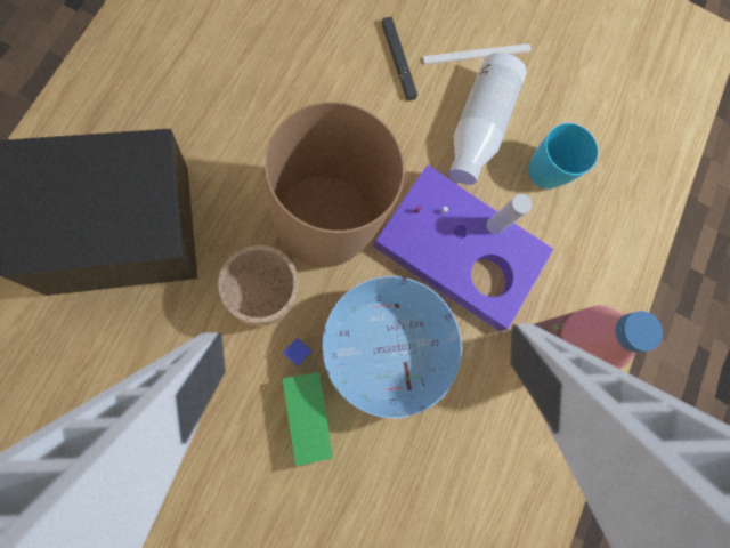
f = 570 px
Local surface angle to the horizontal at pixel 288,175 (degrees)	86
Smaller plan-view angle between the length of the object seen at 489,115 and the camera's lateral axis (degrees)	68
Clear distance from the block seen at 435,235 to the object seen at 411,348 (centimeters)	2.2
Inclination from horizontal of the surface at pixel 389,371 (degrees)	0
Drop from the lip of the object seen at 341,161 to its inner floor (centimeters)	14.3
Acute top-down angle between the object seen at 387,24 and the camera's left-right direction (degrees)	73
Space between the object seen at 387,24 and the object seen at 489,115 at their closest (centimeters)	5.3
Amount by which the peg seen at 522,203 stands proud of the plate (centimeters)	7.0
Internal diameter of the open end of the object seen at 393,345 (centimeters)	12.7
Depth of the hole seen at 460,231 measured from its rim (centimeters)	0.6
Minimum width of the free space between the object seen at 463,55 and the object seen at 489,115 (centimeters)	2.0
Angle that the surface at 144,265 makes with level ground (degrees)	89
